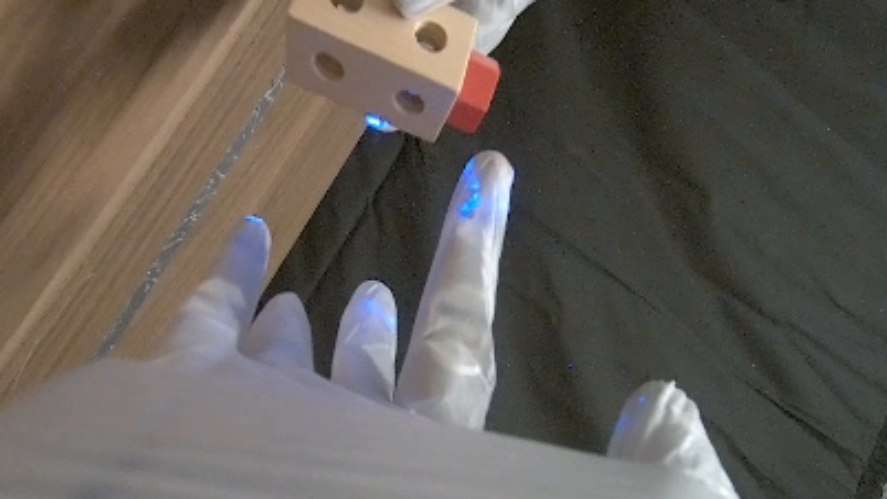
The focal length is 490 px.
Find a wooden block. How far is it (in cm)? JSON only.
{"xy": [380, 60], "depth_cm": 16.3}
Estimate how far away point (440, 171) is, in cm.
65.4
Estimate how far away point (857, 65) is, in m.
0.72
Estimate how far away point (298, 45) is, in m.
0.17
